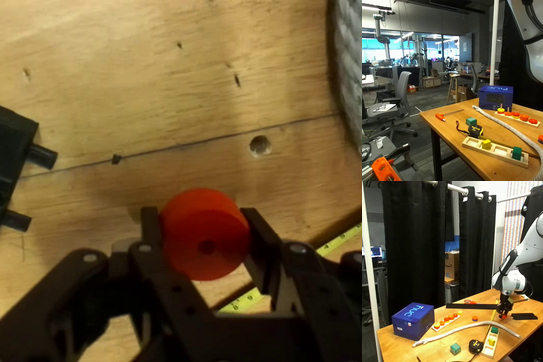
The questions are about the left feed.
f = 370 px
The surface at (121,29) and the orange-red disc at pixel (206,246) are 97 mm apart.
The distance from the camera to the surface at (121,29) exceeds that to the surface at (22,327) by 64 mm.
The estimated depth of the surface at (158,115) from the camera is 165 mm.
